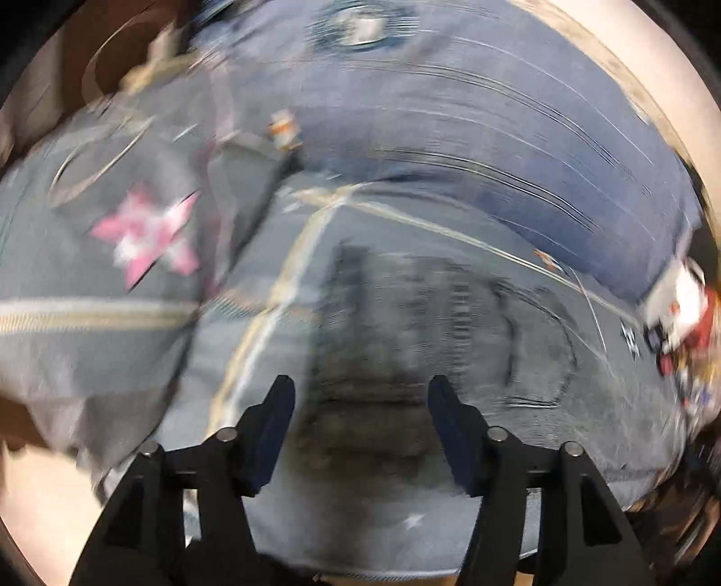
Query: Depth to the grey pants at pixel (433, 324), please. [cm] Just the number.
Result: 20.9
